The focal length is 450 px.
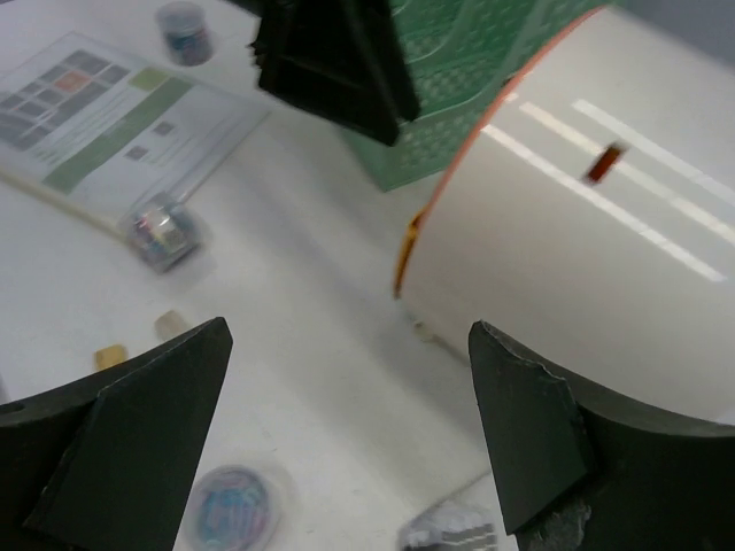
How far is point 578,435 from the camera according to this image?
0.247 feet

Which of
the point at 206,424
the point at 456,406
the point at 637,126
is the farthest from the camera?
the point at 456,406

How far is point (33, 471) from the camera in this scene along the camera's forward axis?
0.205 ft

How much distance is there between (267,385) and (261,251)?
5.35 inches

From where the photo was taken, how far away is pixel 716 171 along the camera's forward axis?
7.27 inches

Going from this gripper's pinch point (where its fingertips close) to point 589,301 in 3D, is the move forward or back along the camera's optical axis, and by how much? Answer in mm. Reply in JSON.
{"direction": "forward", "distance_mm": 59}

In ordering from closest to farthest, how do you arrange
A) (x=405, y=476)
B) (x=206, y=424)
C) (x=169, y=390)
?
(x=169, y=390) → (x=206, y=424) → (x=405, y=476)

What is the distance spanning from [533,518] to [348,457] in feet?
0.918

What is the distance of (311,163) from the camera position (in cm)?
50.7

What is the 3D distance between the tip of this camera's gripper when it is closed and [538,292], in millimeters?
114

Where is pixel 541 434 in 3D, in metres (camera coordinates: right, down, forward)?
(0.035, 0.031, 0.091)

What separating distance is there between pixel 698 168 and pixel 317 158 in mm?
391

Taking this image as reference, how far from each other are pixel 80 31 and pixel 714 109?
0.740 m

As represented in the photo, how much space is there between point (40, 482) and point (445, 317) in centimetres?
22.8

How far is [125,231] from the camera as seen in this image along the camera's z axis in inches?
17.84

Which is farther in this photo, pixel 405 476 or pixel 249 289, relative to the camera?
pixel 249 289

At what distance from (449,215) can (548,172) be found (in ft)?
0.169

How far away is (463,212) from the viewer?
0.227m

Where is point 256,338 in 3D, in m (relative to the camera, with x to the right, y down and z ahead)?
(-0.100, 0.050, 0.403)

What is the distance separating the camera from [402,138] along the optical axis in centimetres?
43.4

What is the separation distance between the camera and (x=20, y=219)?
0.459 metres

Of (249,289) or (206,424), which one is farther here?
(249,289)

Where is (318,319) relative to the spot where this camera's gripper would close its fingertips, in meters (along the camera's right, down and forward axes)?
(-0.039, 0.018, 0.264)

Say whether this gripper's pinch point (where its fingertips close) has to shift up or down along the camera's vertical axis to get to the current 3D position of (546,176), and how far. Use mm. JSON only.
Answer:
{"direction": "up", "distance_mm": 65}

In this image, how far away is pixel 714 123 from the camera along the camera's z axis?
19.1cm

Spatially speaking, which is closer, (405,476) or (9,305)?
(405,476)

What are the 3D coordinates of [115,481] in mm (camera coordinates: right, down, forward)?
(-47, 37, 83)
